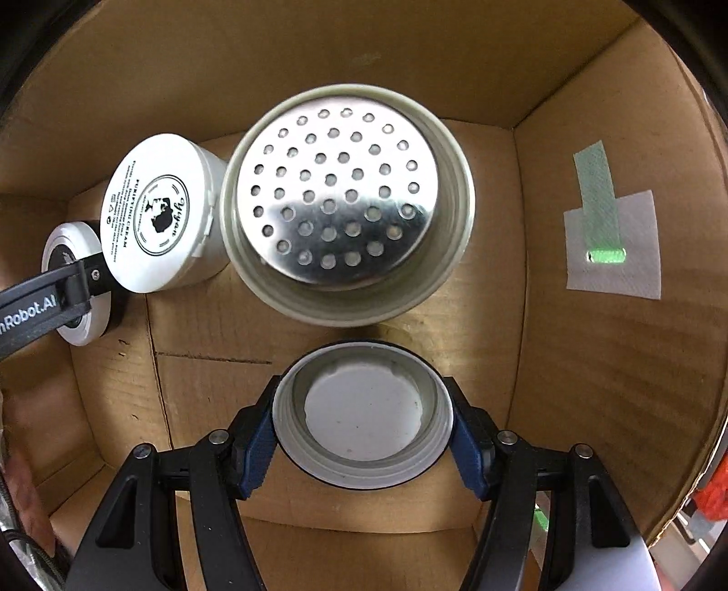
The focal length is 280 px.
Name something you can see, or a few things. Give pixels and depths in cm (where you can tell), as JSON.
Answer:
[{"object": "white cream jar", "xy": [155, 213], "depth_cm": 7.7}, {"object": "metal cup", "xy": [345, 204]}, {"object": "white screw lid", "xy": [364, 413], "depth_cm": 9.5}, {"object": "box walls", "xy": [590, 386], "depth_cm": 6.4}]

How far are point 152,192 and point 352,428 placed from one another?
11.5cm

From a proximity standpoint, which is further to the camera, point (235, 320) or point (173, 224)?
point (235, 320)

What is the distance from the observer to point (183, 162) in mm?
73

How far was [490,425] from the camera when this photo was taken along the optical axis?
3.17 inches

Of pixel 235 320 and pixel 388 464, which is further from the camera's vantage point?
pixel 235 320

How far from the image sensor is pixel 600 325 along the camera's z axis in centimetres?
6.2

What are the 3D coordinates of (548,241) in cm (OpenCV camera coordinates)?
(7.2, -2.6, 8.7)

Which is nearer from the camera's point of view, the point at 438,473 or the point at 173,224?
the point at 173,224

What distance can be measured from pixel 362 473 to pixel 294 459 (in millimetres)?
26

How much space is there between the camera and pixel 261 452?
8.1 cm

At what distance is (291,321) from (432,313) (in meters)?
0.059

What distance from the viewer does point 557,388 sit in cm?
8.2

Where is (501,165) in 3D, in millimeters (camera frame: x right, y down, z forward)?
(63, -63, 100)

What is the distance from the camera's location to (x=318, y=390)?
0.095 m

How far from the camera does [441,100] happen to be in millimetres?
83

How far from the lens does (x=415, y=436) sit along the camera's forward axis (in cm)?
9.6

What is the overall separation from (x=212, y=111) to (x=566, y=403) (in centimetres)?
17.5
